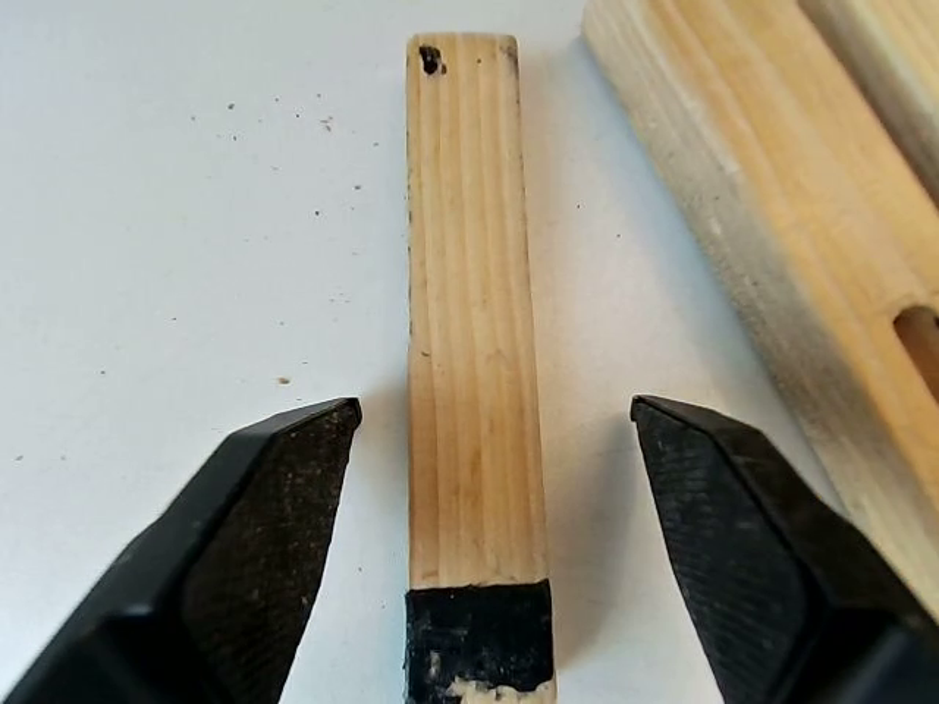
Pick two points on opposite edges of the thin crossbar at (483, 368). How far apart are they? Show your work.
True size ≈ 2.6 cm
Edges: (408, 368), (534, 368)
Apparent size = 534 - 408 = 126 px
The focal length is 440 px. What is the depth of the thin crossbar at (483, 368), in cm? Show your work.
Depth = focal length × true size / apparent size = 440 × 2.6 / 126 = 9.1 cm
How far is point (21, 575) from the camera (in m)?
0.093
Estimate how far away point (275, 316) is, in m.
0.107
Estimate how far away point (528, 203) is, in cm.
11.6
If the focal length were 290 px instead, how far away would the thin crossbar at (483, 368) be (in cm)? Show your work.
Depth = focal length × true size / apparent size = 290 × 2.6 / 126 = 6.0 cm
